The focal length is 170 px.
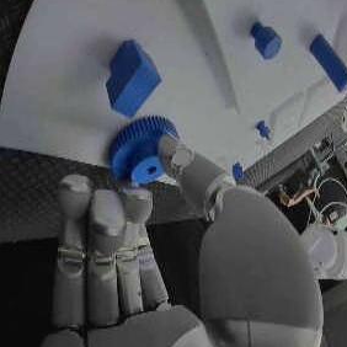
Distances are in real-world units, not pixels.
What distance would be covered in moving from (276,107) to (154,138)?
0.549 feet

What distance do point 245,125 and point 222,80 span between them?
0.091 m

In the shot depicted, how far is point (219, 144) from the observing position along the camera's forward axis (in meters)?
0.207

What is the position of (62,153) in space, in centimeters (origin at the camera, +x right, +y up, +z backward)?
(-7.9, 1.5, -10.4)

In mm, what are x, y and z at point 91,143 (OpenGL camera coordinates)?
(-59, 19, -113)

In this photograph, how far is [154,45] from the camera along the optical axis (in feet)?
0.267

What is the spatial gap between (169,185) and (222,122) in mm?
113

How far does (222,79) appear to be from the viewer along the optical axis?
0.394ft

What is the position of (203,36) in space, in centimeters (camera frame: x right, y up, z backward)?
(1.7, 6.5, -8.7)

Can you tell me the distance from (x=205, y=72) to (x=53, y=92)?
0.095 meters

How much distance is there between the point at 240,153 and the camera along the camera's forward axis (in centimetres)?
26.2

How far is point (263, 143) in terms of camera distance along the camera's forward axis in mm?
272

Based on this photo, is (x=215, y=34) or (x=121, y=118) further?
(x=121, y=118)

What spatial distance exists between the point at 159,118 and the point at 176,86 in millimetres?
24

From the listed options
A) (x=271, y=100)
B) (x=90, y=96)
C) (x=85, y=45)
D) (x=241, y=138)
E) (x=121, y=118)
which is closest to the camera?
(x=85, y=45)

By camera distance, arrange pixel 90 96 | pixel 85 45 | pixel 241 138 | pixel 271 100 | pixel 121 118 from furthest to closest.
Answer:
pixel 241 138 > pixel 271 100 > pixel 121 118 > pixel 90 96 > pixel 85 45

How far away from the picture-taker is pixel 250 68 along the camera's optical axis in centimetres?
11.0

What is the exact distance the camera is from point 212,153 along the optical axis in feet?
0.716

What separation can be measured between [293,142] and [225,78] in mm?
371

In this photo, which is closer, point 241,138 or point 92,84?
point 92,84

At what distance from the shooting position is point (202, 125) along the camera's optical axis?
0.160m

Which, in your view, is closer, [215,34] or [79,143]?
[215,34]

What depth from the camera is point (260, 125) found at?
201mm
